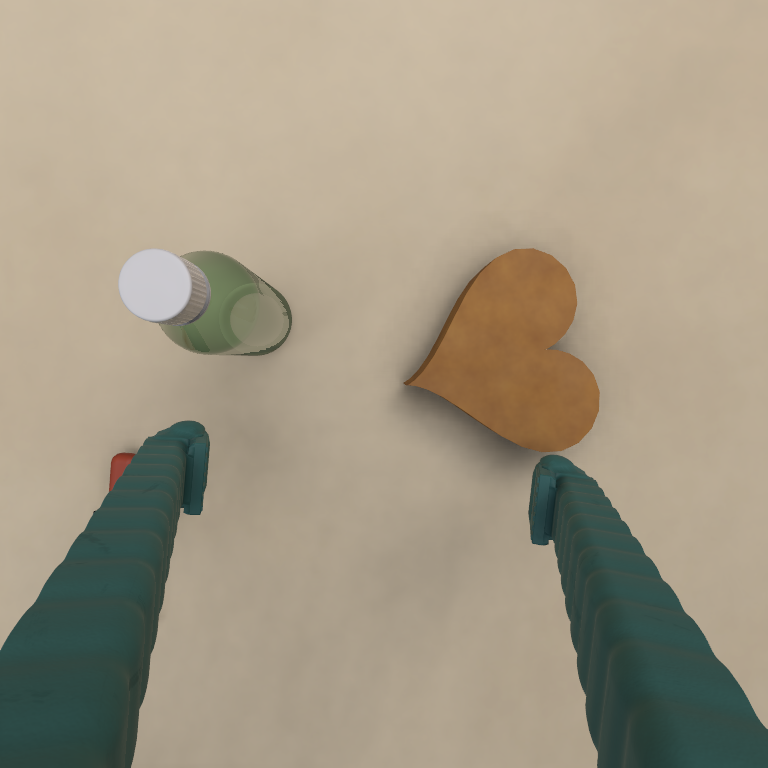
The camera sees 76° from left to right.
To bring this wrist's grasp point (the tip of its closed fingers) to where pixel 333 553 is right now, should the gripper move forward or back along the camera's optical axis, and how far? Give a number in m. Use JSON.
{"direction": "forward", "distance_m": 0.069}

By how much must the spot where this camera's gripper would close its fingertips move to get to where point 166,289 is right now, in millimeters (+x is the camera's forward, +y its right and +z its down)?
(-113, -74, -92)

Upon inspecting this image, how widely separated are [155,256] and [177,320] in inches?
0.98

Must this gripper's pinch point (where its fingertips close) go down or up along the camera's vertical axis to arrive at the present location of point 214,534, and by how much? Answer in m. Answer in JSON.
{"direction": "down", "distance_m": 0.056}

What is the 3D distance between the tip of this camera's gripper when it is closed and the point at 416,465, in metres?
0.075

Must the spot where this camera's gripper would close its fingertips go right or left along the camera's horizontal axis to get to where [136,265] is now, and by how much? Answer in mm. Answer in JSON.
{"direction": "left", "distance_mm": 85}

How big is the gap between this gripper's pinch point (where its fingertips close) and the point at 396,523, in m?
0.087

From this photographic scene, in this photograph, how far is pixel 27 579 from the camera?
361 mm

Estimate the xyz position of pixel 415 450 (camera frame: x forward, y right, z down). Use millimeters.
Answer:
(365, 23, 50)

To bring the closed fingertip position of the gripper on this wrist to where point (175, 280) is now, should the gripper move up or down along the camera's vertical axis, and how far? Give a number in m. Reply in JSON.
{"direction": "up", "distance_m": 0.095}

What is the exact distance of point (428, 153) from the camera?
35.4 cm

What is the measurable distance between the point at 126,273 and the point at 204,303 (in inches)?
1.19

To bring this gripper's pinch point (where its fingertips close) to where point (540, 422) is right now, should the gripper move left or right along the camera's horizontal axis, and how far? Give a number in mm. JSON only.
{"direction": "right", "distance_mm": 114}

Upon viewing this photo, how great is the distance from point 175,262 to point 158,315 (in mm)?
21

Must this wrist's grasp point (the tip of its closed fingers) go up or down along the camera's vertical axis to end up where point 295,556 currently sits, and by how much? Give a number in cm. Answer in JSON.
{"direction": "down", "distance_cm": 7.3}

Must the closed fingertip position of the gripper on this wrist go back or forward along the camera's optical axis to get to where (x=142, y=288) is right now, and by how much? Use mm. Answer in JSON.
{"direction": "back", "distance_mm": 113}

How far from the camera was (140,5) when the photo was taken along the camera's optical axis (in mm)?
342

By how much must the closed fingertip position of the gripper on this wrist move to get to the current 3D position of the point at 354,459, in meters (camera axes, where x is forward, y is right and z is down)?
(0.066, -0.014, 0.000)

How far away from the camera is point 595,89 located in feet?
1.165

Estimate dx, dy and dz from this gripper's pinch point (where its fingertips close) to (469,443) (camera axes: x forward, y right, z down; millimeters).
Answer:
(68, 72, -12)
